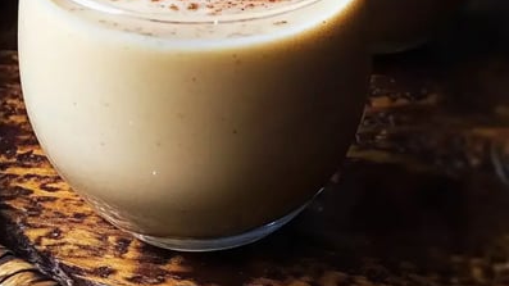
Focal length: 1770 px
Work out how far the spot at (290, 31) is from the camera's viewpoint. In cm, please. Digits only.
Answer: 42.9
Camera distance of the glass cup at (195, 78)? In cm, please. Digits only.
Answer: 42.4
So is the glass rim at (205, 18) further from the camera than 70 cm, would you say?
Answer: Nope.
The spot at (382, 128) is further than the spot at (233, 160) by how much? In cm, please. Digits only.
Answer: 8.0
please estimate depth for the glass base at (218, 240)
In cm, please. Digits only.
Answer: 45.9
